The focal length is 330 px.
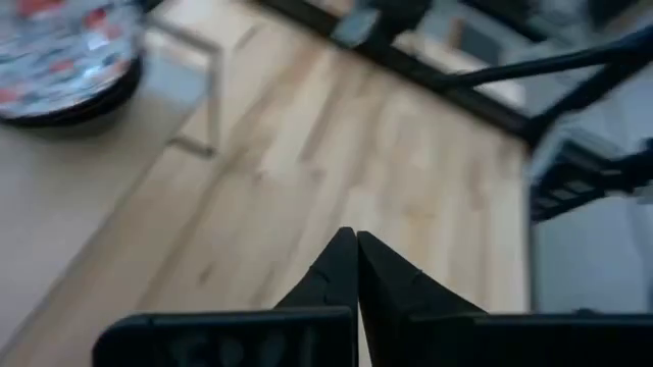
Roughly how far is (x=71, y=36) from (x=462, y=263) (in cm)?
53.4

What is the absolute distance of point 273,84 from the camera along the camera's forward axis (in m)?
0.575

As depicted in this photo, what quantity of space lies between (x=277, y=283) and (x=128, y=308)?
0.541 ft

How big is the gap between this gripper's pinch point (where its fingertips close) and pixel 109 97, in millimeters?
239

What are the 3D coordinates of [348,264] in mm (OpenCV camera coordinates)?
(4, 19, 79)

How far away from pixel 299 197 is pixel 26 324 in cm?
32.0

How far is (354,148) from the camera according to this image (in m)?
0.560

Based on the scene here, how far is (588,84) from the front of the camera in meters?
0.541

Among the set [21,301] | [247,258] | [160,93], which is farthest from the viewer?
[247,258]

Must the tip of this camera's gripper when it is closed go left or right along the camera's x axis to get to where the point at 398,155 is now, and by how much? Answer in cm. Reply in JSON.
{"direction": "right", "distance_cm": 11.1}

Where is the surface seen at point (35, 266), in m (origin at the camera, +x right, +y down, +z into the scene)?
(-0.205, 0.057, 0.228)

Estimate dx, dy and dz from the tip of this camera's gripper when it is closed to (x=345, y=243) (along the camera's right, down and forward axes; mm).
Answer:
(-6, -3, -16)

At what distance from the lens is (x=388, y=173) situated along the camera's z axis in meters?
0.554

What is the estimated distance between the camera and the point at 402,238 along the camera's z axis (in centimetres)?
50.2

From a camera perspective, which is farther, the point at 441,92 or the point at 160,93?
the point at 441,92

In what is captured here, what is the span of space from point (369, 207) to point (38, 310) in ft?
1.289

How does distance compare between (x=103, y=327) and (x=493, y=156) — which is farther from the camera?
(x=493, y=156)

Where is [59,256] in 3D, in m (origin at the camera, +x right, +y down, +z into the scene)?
(-0.194, 0.051, 0.235)

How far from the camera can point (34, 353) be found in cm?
31.8

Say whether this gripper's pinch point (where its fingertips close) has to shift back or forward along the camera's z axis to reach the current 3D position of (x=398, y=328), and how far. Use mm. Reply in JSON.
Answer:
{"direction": "back", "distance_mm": 46}

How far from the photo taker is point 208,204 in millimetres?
439

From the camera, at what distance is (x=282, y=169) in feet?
1.633

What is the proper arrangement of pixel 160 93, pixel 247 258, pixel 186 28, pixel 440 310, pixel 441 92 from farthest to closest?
pixel 441 92 → pixel 186 28 → pixel 247 258 → pixel 160 93 → pixel 440 310

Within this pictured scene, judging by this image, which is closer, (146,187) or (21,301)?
(21,301)

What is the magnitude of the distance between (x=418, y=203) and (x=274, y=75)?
33.3 centimetres

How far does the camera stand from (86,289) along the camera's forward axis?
1.161ft

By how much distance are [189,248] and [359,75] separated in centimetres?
45.0
